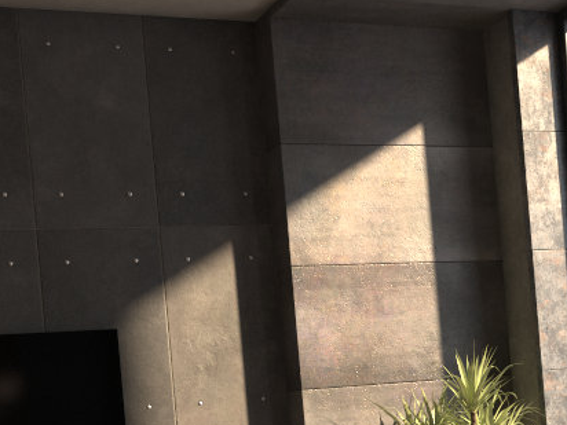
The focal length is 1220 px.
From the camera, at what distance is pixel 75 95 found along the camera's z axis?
5.92m

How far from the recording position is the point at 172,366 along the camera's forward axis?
583 centimetres

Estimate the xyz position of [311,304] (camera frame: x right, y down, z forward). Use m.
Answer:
(0.14, 0.45, 5.94)

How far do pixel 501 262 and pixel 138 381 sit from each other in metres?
2.01

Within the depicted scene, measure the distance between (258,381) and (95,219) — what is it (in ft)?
3.60

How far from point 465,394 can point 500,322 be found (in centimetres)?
96

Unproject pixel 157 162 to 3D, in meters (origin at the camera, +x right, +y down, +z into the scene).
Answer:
(-0.60, -0.23, 6.00)

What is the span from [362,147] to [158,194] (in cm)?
105

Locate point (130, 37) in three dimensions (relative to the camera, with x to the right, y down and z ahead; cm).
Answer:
(-73, -81, 608)

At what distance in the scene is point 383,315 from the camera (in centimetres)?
608

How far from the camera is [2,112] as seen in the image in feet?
19.0

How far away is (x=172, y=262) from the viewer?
234 inches

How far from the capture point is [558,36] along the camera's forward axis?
635cm

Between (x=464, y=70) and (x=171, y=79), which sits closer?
(x=171, y=79)

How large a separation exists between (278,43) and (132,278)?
53.1 inches

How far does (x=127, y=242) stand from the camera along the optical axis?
5.87 metres

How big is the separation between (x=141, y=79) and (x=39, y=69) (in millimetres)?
481

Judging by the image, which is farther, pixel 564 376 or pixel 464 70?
pixel 464 70

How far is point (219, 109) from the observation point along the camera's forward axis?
20.2 ft

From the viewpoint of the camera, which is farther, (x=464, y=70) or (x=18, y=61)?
(x=464, y=70)

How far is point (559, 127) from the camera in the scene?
6.26 metres
